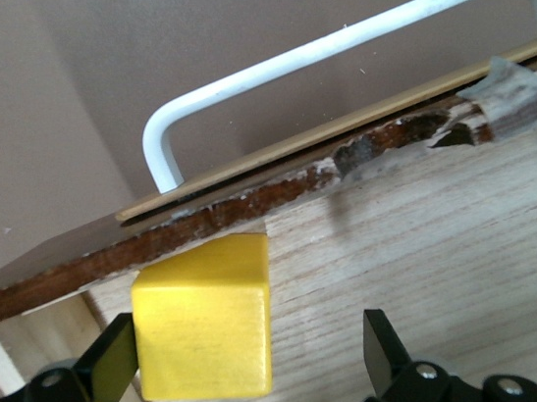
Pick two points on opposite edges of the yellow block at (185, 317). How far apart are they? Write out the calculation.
True size ≈ 4.7 cm
Edges: (133, 319), (270, 314)
Apparent size = √((270 − 133)² + (319 − 314)²) = 137 px
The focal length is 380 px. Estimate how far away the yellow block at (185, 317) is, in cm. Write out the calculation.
Depth = focal length × true size / apparent size = 380 × 4.7 / 137 = 13.0 cm
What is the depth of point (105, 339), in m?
0.126
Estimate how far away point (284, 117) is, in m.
0.269
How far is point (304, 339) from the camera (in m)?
0.203
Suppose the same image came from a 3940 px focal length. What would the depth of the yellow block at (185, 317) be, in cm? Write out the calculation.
Depth = focal length × true size / apparent size = 3940 × 4.7 / 137 = 135.2 cm
